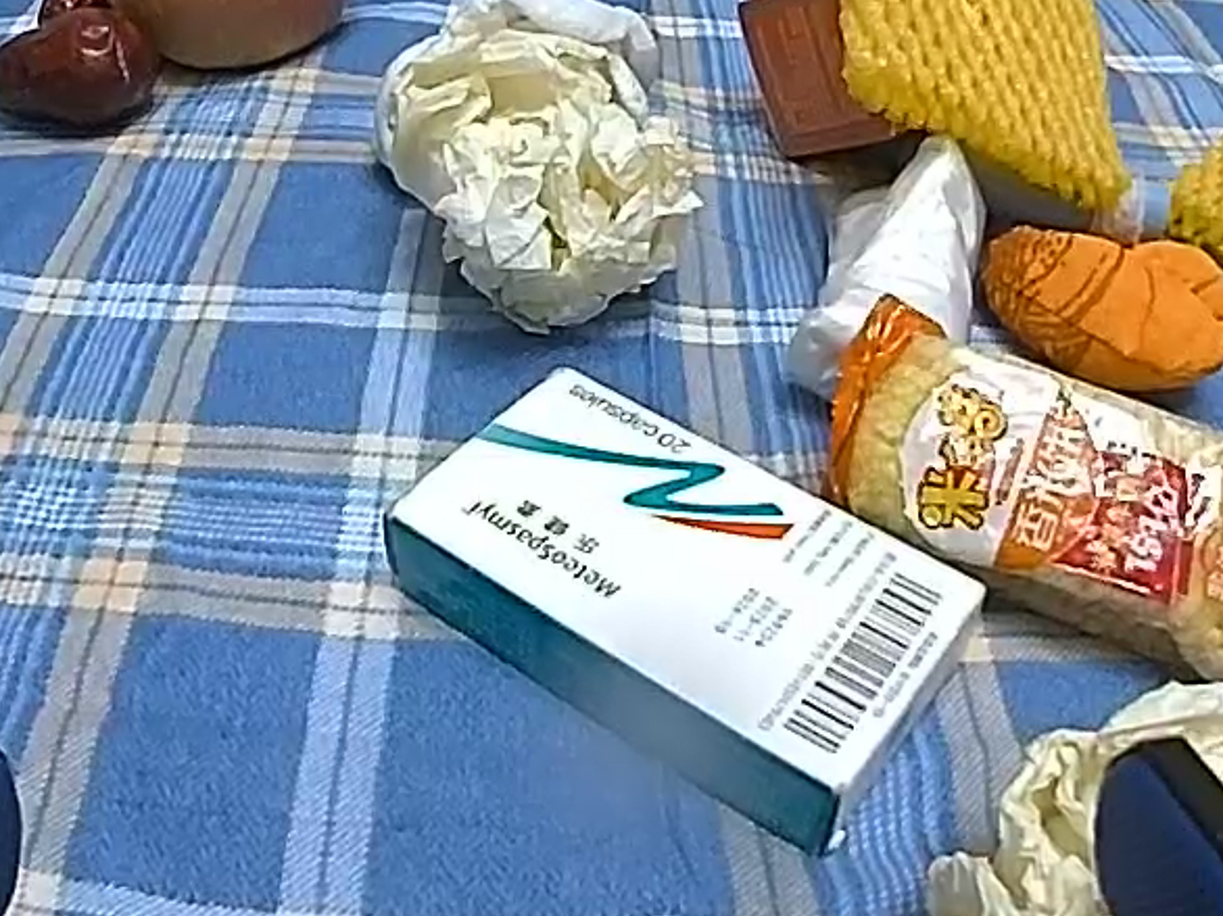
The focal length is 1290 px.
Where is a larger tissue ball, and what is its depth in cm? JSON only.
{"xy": [543, 165], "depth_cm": 25.2}
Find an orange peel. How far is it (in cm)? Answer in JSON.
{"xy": [1117, 301], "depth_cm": 26.1}
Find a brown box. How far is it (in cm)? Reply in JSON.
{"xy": [804, 71], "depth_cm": 32.0}
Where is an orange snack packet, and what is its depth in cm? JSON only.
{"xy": [1086, 531], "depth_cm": 20.8}
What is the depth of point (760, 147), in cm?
34.2
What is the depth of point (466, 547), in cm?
20.6
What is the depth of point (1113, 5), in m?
0.43
